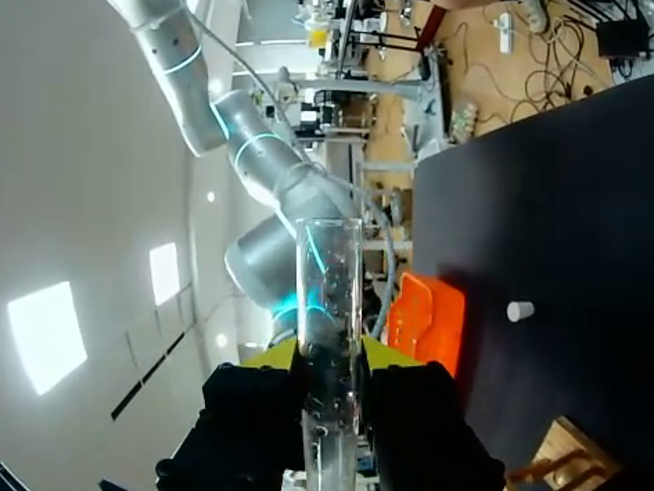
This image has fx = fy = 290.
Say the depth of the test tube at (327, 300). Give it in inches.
5.2
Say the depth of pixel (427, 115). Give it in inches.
77.8
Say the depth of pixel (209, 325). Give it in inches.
160.9
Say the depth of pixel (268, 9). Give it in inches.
167.3
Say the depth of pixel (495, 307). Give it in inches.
13.5
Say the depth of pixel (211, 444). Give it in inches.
3.4
